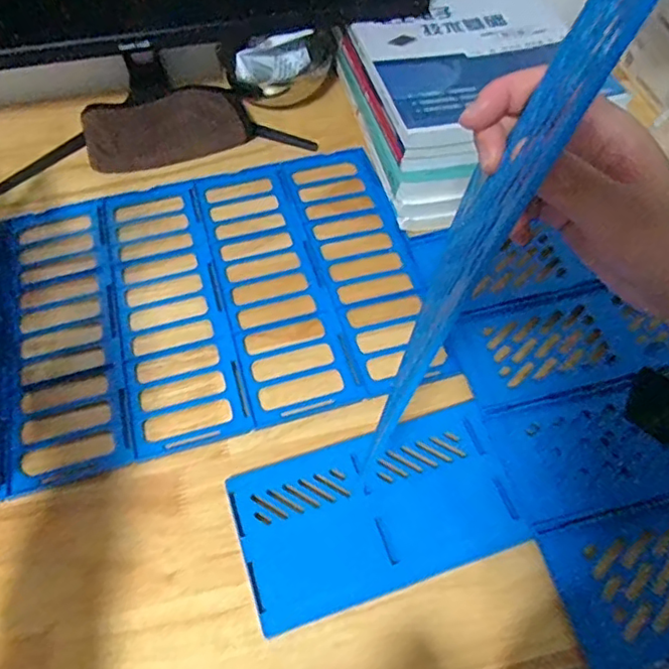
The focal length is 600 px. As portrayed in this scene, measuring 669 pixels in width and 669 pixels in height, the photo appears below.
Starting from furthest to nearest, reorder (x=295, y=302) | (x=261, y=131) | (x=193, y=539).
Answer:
(x=261, y=131) → (x=295, y=302) → (x=193, y=539)

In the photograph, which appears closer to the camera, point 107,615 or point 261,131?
point 107,615

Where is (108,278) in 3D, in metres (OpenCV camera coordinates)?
(-0.179, -0.044, 0.476)

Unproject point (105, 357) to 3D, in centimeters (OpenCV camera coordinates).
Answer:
(-16.7, 1.6, 44.0)

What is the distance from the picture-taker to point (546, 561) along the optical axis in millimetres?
360

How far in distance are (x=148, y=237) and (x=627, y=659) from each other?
0.45 metres

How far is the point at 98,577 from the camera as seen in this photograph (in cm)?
36.4

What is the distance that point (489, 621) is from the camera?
1.136 feet

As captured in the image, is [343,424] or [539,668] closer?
[539,668]

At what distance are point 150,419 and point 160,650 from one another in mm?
143

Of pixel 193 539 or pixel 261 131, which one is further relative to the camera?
pixel 261 131

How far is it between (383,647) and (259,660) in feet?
0.23

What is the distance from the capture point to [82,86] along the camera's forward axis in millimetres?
602

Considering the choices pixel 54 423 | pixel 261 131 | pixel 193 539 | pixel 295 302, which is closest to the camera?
pixel 193 539

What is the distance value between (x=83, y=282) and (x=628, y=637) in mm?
439

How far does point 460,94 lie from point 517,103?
0.23 metres

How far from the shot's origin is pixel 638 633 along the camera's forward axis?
1.114 ft

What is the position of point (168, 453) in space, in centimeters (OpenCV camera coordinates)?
(-11.0, 7.9, 40.3)

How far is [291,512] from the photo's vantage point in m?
0.38

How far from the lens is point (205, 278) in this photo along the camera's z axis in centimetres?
47.8

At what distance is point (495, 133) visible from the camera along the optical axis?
10.66 inches

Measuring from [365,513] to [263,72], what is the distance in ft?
1.24

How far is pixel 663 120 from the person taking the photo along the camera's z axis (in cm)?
51.2
